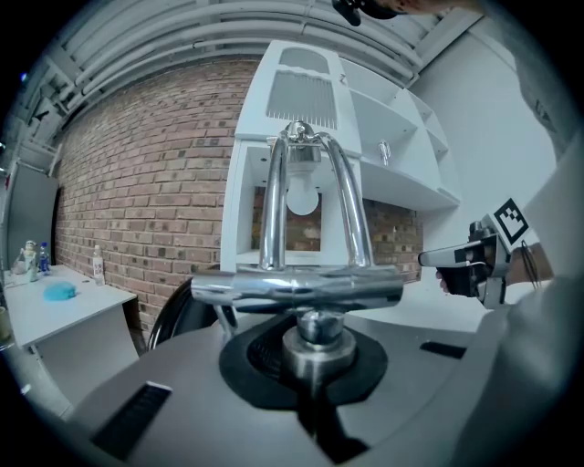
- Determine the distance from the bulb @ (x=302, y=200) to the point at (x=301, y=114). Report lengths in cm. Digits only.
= 27
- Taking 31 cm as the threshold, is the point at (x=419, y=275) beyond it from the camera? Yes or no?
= yes
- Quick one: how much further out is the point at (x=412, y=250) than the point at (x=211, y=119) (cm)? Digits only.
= 19
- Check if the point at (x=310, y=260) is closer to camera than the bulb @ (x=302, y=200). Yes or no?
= no
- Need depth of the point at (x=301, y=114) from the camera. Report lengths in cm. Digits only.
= 27
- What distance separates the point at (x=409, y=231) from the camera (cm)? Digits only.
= 70
